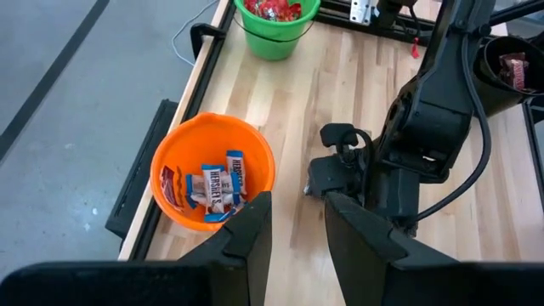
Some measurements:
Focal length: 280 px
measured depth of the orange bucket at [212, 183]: 443 millimeters
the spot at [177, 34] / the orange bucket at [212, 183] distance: 1576 millimeters
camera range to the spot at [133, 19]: 1722 millimeters
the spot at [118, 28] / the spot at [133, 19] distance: 105 millimeters
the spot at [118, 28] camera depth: 1689 millimeters
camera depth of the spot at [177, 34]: 1703 millimeters
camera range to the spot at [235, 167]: 477 millimeters
